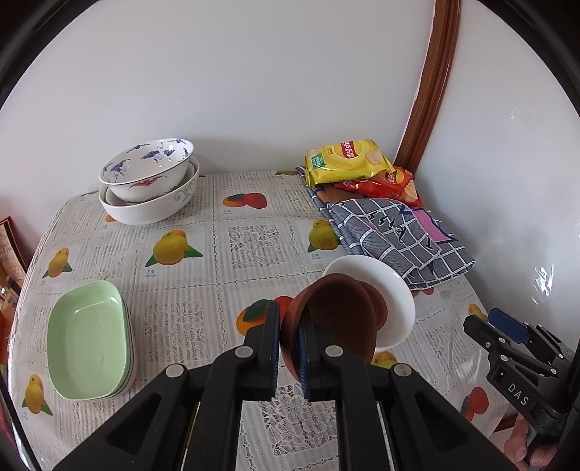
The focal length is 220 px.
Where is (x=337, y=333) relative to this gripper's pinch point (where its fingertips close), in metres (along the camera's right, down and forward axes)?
(0.032, 0.016, 0.001)

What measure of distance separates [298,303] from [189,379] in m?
0.060

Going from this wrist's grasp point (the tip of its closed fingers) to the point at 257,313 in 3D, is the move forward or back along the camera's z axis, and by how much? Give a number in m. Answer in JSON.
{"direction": "forward", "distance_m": 0.132}

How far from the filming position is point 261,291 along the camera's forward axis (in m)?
0.284

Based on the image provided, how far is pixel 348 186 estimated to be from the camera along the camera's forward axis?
459 mm

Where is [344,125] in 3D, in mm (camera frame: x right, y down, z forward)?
(147, -321, 486)

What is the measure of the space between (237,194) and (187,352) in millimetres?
306

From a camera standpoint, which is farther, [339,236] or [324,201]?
[324,201]

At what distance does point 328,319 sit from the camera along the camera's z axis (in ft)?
0.436

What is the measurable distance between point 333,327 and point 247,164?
45.8 centimetres

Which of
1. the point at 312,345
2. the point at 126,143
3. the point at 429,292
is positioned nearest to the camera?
the point at 312,345

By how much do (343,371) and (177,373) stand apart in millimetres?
56

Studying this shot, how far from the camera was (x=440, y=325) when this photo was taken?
0.903ft

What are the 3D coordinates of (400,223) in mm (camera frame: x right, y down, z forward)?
(210, -53, 372)

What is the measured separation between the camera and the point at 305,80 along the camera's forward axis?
0.381 metres

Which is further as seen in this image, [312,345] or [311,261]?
[311,261]

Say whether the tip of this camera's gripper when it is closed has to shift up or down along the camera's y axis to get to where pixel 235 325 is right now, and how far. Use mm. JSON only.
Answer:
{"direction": "down", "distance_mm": 51}

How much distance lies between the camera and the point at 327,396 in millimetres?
65

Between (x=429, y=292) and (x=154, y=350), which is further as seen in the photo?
(x=429, y=292)

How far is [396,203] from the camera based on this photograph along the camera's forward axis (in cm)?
39.0

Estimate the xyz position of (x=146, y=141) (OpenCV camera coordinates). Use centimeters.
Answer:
(-30.0, -23.8, 36.5)

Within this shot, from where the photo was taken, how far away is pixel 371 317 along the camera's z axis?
12.5 cm

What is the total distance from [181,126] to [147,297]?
0.350 meters

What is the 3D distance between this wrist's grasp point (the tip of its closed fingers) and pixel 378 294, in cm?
17.1

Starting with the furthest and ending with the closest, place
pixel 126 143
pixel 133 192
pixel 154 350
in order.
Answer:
pixel 126 143, pixel 133 192, pixel 154 350

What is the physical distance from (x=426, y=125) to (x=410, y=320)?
0.578 metres

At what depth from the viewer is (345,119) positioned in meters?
0.474
